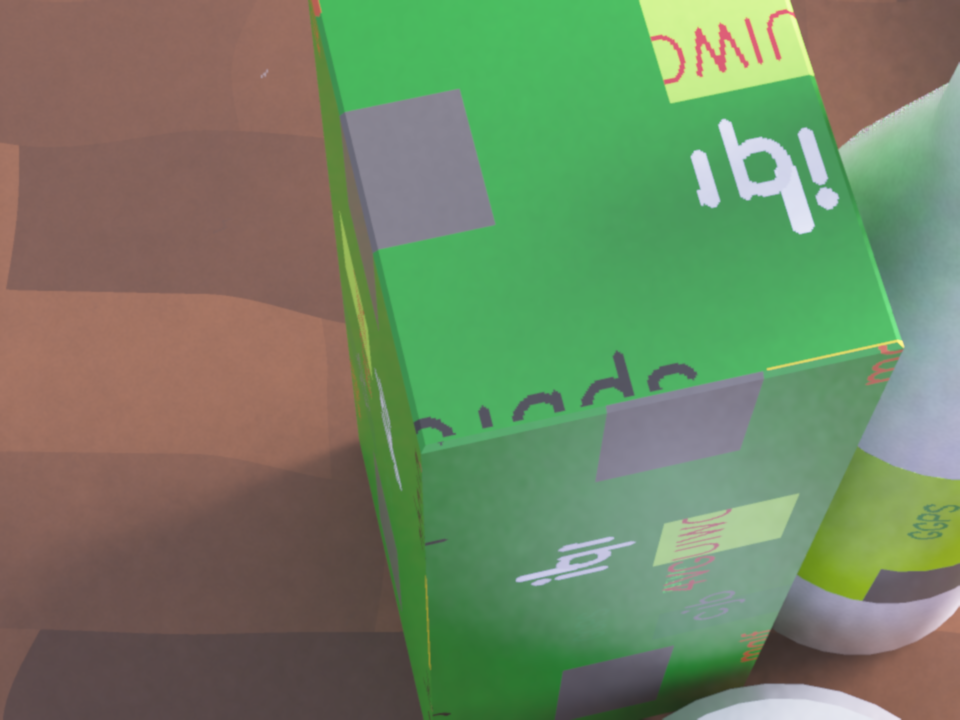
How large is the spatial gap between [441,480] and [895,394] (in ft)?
0.291

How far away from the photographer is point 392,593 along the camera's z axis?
0.497 metres

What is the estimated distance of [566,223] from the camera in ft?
1.027

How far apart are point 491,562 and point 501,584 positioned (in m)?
0.013

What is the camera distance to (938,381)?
0.359 m

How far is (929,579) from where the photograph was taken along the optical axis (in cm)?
44.2

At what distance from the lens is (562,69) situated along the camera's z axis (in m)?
0.322

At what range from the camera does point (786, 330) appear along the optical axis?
0.307 m

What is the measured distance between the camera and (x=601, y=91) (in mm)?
321

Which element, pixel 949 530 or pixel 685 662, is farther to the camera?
pixel 685 662

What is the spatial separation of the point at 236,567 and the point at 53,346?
6.8 centimetres

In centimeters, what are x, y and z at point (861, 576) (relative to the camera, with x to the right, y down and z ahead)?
(7.3, 4.2, 44.2)

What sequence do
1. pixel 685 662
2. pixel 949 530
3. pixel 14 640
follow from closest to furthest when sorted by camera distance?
pixel 949 530, pixel 685 662, pixel 14 640

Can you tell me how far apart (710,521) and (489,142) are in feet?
0.260

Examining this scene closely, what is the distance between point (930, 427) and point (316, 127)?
215 mm

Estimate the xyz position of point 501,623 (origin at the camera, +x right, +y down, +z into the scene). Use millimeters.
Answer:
(4, 45, 389)

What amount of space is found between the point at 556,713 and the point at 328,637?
0.058 m

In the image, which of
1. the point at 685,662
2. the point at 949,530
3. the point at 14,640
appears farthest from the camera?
the point at 14,640

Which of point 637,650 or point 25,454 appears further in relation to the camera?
point 25,454

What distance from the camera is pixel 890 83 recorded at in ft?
1.789

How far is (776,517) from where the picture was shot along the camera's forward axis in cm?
36.9

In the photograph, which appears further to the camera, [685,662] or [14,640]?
[14,640]

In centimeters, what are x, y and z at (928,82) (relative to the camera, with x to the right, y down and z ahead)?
(10.7, -6.6, 54.5)
